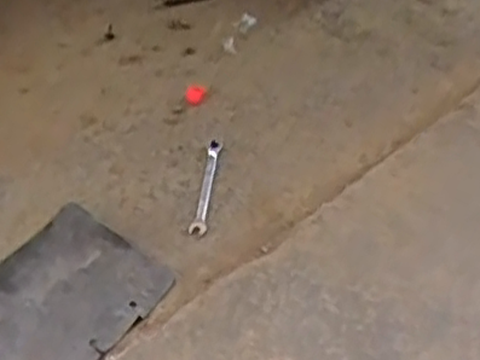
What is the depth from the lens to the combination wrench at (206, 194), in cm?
90.6
